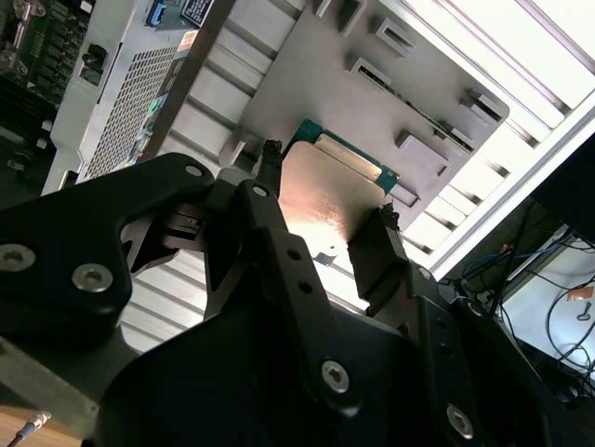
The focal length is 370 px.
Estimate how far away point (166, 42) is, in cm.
25.1
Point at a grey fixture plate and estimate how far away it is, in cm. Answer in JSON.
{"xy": [314, 81], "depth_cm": 34.6}
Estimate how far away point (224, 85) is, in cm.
35.4
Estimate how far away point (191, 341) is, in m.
0.065
